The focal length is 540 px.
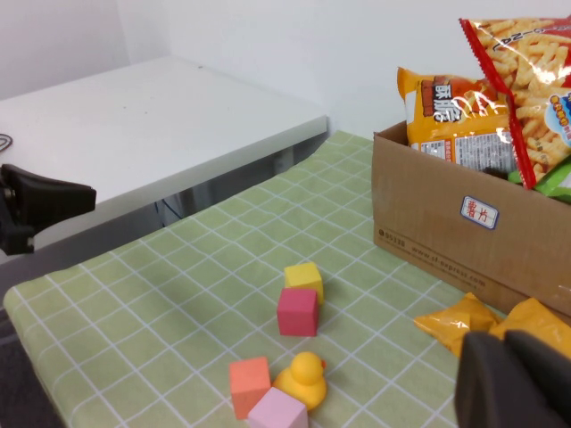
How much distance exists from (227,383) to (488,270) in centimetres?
28.7

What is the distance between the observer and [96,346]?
577mm

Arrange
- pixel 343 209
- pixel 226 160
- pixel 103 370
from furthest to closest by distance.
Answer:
pixel 226 160, pixel 343 209, pixel 103 370

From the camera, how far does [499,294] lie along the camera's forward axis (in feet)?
1.855

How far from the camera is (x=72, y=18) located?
139.4 cm

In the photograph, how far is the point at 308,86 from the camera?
1012mm

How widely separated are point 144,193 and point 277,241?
0.246 m

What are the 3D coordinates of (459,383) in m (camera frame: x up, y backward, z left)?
(-0.034, -0.117, -0.038)

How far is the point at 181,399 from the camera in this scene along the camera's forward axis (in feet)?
1.677

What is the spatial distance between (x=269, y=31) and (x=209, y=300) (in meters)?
0.610

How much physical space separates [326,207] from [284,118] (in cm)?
30.0

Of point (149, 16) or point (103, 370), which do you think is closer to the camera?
point (103, 370)

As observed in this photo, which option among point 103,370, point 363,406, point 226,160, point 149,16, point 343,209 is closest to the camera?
point 363,406

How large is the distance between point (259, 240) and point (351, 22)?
393 mm

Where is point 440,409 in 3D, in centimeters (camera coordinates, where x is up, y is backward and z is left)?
(-16.2, -48.2, -13.8)

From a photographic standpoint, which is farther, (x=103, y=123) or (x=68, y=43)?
(x=68, y=43)

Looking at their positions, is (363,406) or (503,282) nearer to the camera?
(363,406)

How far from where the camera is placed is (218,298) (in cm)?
62.7

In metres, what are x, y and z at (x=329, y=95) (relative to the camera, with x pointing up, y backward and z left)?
(0.236, -0.978, -0.083)

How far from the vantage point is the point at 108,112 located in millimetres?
1090

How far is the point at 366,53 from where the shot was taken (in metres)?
0.864

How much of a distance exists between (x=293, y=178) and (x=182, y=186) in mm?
180

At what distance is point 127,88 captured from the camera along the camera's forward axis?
3.958 ft
